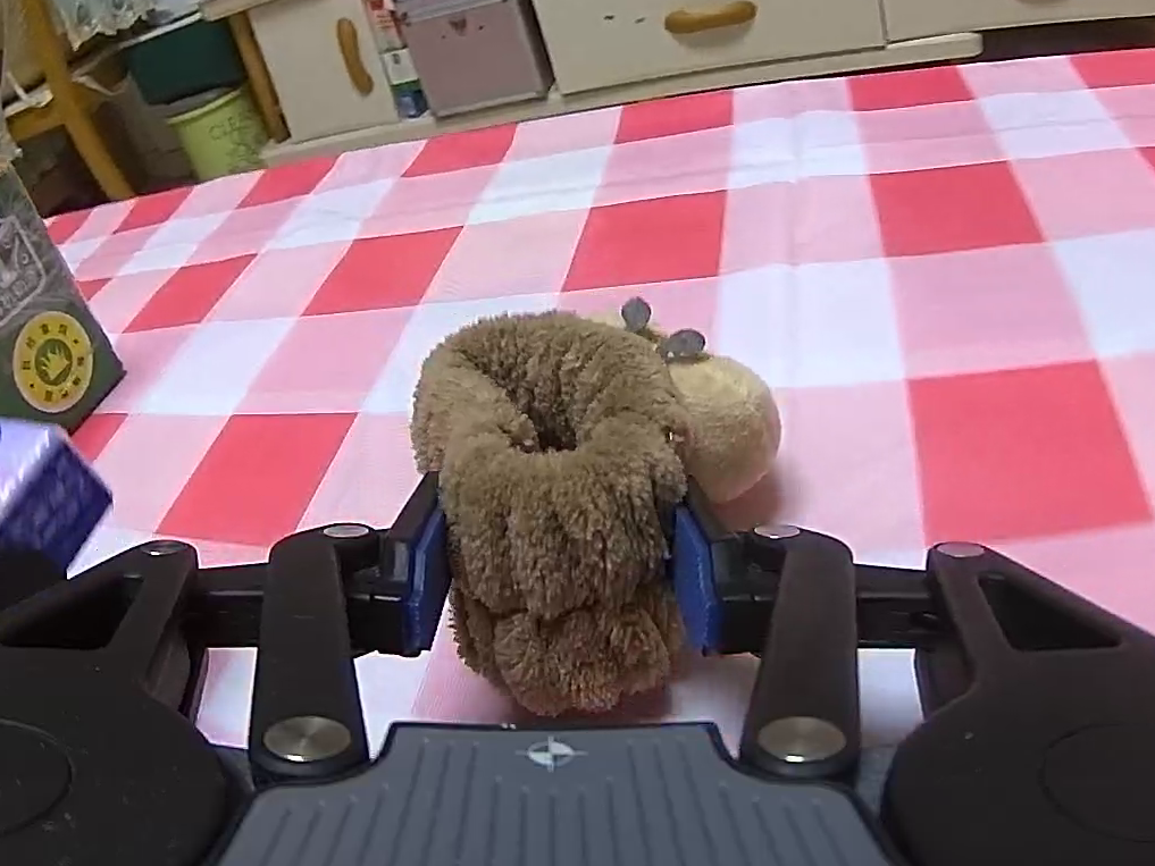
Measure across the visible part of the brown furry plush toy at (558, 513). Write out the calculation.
Physical span ≈ 3.3 cm
Endpoints: (444, 511), (670, 515)
Span in the image = √((670 - 444)² + (515 - 511)²) = 226 px
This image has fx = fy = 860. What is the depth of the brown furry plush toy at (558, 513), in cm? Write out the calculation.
Depth = focal length · physical span / span in the image = 860 · 3.3 / 226 = 12.6 cm
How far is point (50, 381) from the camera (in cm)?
25.9
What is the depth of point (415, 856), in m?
0.049
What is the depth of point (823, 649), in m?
0.075
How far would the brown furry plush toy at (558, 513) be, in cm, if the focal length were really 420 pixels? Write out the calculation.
Depth = focal length · physical span / span in the image = 420 · 3.3 / 226 = 6.1 cm
